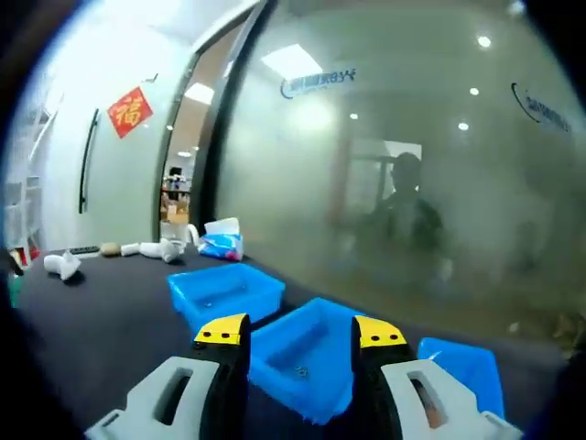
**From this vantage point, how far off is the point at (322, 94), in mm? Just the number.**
413

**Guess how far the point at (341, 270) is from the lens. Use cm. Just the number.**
41.2

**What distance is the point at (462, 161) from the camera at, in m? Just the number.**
0.252

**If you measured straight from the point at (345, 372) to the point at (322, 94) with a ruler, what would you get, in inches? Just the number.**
22.2

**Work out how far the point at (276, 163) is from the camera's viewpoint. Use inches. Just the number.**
19.9

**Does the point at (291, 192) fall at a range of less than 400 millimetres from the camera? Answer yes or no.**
no

